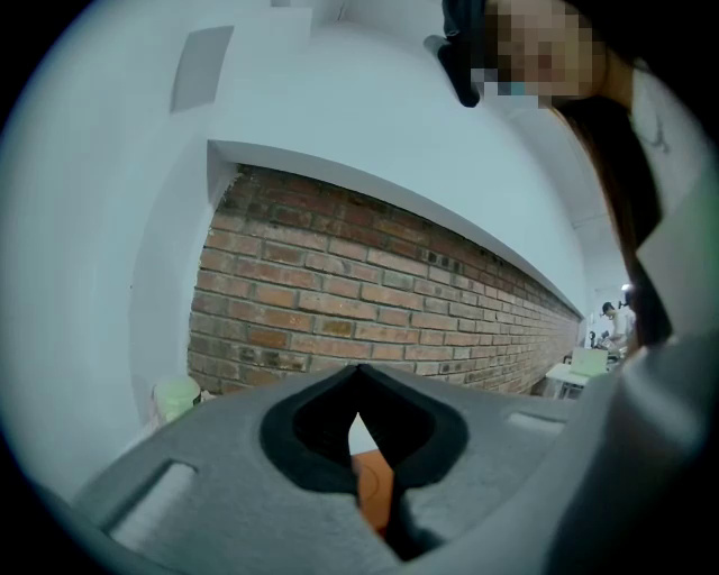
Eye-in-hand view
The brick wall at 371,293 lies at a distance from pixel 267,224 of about 36.6 cm.
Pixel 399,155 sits 40.8 cm from the camera.
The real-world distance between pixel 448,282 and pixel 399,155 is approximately 48.1 cm.
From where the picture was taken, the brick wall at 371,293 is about 51.7 cm away.
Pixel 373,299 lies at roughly 51.7 cm from the camera.
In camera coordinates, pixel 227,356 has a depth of 37.5 cm.
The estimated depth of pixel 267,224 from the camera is 43.2 cm.
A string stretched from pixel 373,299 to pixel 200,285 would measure 50.2 cm.
